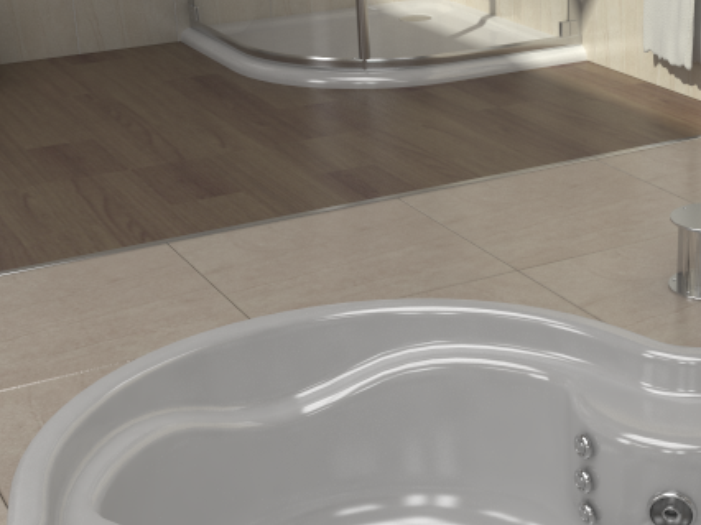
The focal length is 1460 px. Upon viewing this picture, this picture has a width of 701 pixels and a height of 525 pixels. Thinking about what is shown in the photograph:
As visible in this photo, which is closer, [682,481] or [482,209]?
[682,481]

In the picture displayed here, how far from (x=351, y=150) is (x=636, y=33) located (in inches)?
38.4

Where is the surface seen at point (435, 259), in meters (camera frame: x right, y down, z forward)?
(0.16, -0.01, 2.75)

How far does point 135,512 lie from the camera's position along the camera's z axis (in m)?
2.25

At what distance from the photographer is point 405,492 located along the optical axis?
2.55 m

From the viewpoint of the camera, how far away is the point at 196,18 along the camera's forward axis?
178 inches

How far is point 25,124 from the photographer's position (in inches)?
148

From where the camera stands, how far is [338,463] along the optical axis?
252 cm

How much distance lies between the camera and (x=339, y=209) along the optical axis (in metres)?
3.04

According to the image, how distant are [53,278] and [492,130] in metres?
1.22

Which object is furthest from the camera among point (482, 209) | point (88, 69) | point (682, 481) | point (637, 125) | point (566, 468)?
point (88, 69)

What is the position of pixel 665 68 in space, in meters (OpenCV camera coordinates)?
(0.83, -0.52, 3.81)

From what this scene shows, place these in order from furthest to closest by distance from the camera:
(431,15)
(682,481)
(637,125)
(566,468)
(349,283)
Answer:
(431,15) > (637,125) > (349,283) > (566,468) > (682,481)

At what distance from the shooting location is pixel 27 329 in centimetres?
254

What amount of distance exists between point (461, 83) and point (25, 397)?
1978 mm

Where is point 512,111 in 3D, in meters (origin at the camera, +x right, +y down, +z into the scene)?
(0.41, -0.38, 3.69)

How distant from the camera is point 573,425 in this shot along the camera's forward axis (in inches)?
89.9

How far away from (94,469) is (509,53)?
7.38 feet

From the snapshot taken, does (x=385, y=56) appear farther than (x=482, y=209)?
Yes

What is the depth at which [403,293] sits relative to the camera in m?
2.60

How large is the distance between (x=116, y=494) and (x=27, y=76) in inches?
90.7

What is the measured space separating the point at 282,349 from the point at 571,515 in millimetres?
560
